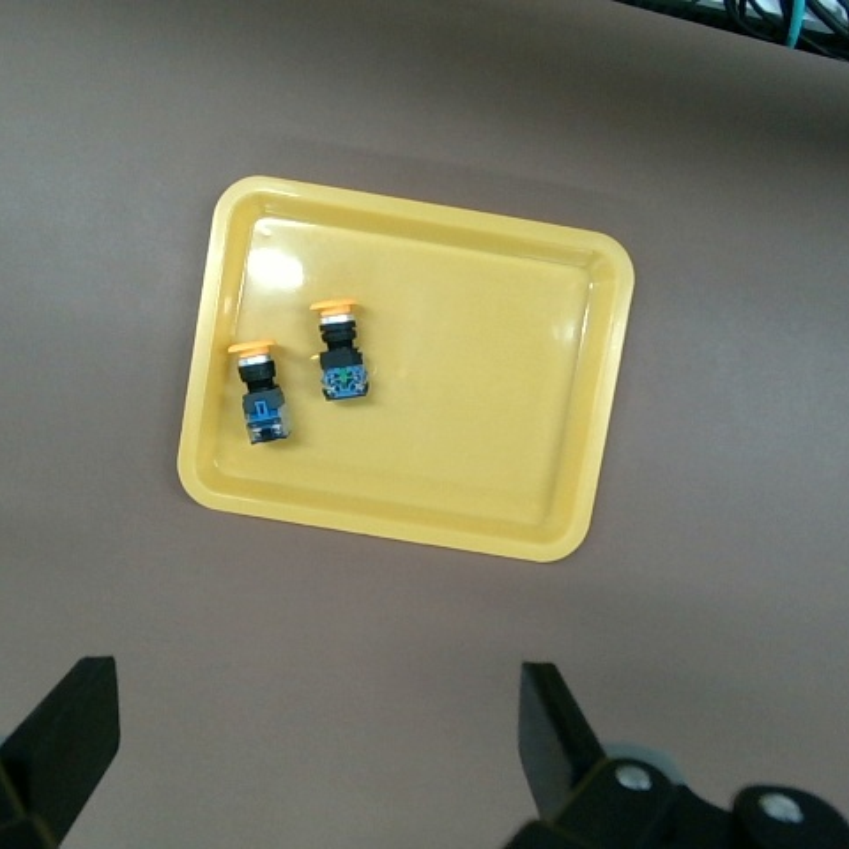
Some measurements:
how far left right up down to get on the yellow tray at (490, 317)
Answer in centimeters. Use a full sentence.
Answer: Lining up the fingers on the yellow tray at (490, 317) means moving them 11 cm to the right and 10 cm up.
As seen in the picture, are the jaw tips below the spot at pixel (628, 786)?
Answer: No.
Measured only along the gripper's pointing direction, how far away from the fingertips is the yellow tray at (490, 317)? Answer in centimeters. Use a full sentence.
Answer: The fingertips would come level with the yellow tray at (490, 317) after a forward move of 41 cm.
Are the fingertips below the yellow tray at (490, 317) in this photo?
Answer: Yes.
